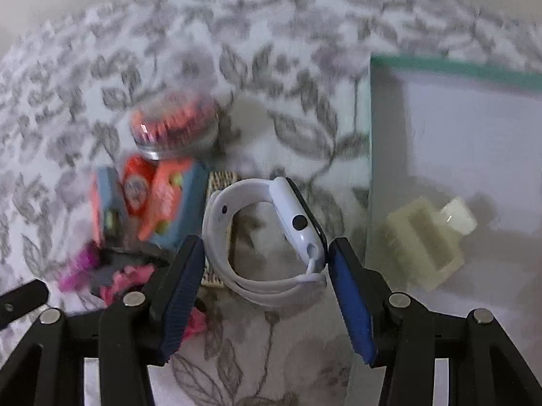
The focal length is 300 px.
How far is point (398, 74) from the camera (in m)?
0.215
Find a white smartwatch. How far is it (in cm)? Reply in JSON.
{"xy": [302, 228], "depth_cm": 11.2}
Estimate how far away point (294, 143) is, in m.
0.222
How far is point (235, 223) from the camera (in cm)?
20.3
